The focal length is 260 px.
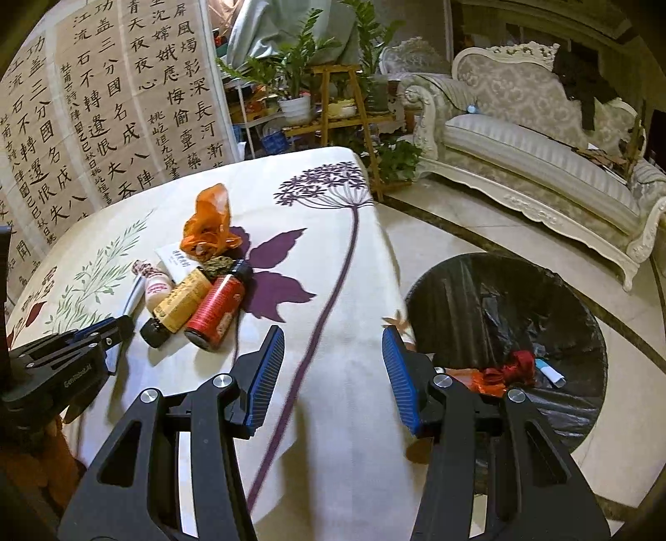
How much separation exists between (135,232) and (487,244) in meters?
1.309

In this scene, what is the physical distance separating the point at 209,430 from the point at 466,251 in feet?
3.947

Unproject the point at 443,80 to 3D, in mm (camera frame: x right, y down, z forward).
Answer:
(670, -1146, 1147)

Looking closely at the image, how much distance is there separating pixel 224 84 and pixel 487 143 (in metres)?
1.360

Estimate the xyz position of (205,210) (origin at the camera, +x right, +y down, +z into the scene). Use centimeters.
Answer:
(-10.1, -4.6, 18.1)

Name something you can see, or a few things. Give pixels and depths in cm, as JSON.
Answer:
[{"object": "bin", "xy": [506, 333], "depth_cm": 26.6}]

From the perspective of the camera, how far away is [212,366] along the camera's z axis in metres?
0.142

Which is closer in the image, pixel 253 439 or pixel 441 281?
pixel 253 439

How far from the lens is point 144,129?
64.5 cm

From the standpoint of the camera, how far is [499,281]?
0.984 ft

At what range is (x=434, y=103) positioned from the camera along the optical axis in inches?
44.85

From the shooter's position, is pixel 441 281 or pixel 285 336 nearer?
pixel 285 336

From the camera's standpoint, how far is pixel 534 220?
1085mm

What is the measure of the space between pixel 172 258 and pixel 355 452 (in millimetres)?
217

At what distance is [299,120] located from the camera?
1.034 m

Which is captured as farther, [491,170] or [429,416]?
[491,170]

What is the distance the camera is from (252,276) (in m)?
0.195

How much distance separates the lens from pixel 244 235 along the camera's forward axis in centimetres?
23.8
